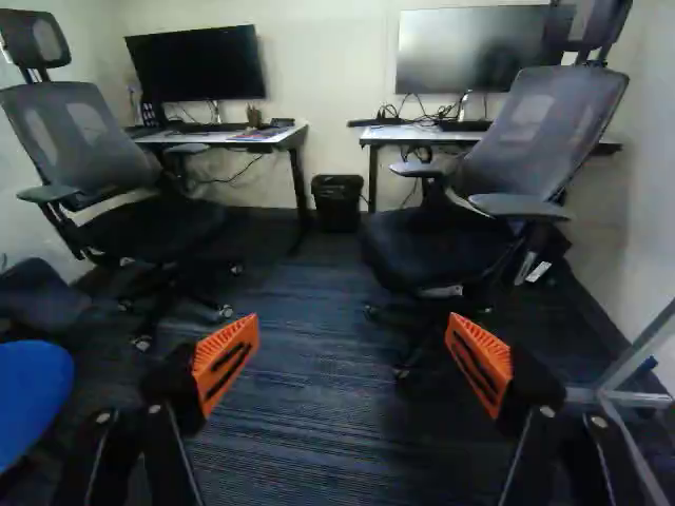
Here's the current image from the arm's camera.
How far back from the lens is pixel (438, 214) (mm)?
I'd estimate 1019 mm.

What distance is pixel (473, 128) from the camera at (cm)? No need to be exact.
143 cm, roughly.

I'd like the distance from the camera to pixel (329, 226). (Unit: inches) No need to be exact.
I'd estimate 78 in.

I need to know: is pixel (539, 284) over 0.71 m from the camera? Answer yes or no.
yes

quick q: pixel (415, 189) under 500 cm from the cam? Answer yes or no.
yes

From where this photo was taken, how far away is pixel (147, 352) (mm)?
The depth is 1151 mm.

